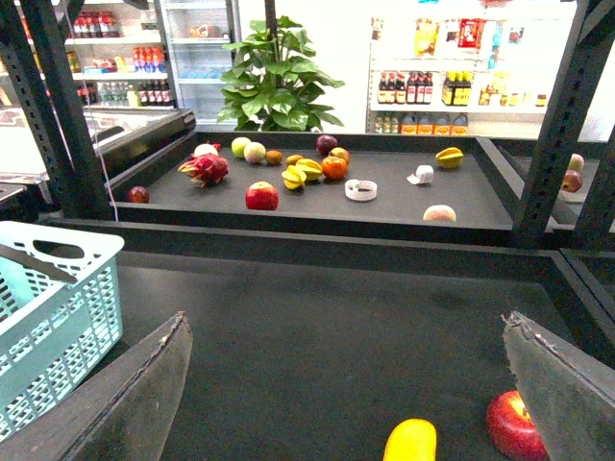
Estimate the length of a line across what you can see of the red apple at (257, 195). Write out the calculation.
Actual size ~ 9.1 cm
Edge pixels: (245, 195), (278, 195)
Size in pixels = 278 - 245 = 33 px
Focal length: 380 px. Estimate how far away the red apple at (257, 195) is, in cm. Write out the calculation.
Depth = focal length * actual size / size in pixels = 380 * 9.1 / 33 = 104.8 cm
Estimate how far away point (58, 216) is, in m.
0.954
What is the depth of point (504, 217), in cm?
103.9
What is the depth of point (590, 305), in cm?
64.3
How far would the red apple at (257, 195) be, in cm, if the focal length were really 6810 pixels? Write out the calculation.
Depth = focal length * actual size / size in pixels = 6810 * 9.1 / 33 = 1877.9 cm
